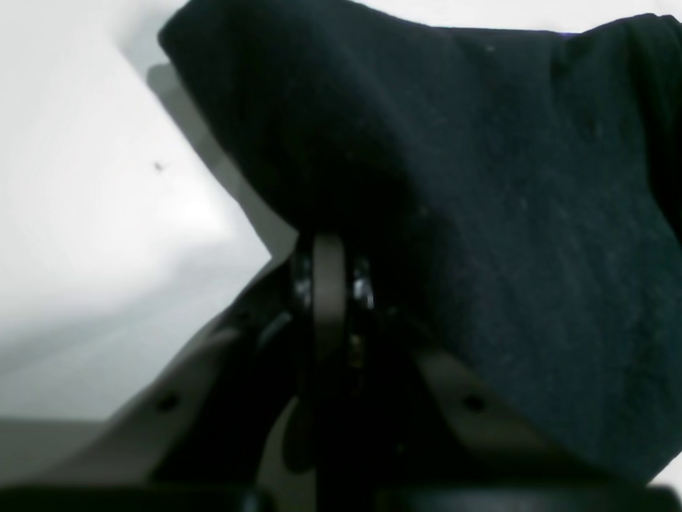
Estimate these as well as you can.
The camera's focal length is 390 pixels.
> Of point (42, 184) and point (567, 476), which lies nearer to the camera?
point (567, 476)
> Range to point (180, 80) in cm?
11.1cm
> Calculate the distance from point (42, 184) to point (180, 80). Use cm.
4.7cm
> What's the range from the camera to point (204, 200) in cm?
11.4cm
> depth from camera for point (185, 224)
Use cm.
11.2cm
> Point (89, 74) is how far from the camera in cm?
10.5cm
